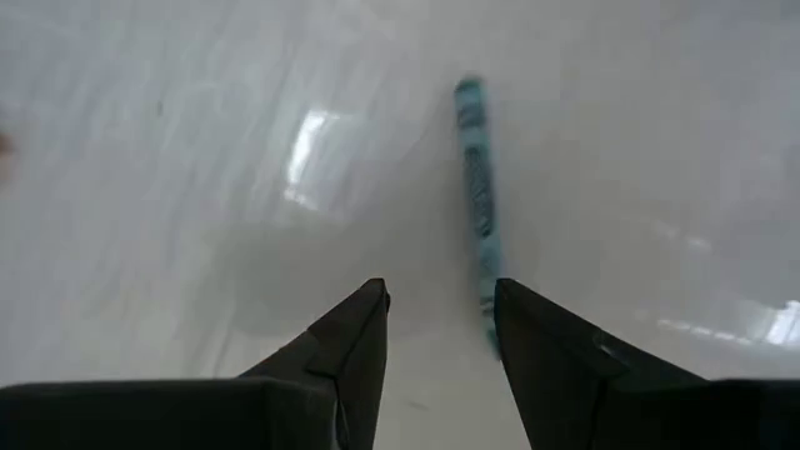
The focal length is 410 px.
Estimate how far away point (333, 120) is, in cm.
12.0
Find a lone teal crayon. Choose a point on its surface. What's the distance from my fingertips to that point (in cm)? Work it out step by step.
Where the fingertips would meet: pixel (441, 299), depth: about 11.0 cm
Lone teal crayon: pixel (475, 188), depth: about 12.4 cm
Forward = object depth - fingertip depth = 12.4 - 11.0 = 1.4 cm
Right of the fingertips: about 1.2 cm
Down from the fingertips: about -3.1 cm
Straight-line distance = sqrt(forward^2 + right^2 + down^2) = sqrt(1.4^2 + 1.2^2 + (-3.1)^2) = 3.6 cm
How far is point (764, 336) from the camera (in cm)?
13.8
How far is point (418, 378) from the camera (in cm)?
12.8
